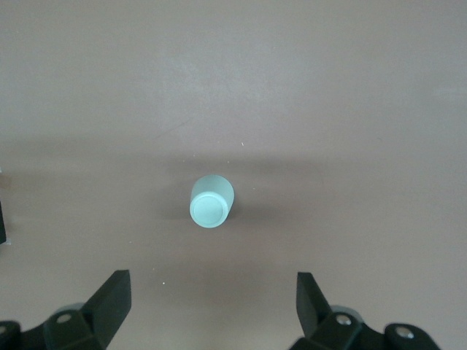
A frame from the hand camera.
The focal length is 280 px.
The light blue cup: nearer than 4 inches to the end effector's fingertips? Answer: nope
